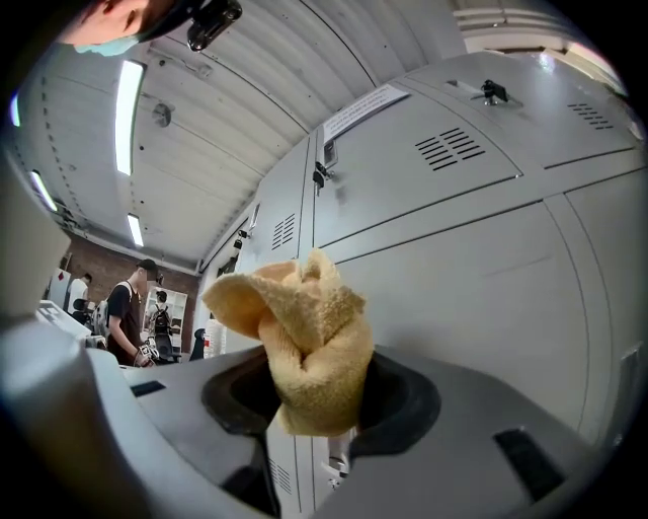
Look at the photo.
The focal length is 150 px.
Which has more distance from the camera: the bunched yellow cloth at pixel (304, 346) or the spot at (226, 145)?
the spot at (226, 145)
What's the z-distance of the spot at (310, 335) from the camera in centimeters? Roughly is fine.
approx. 7cm
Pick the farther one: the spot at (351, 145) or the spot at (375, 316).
the spot at (351, 145)
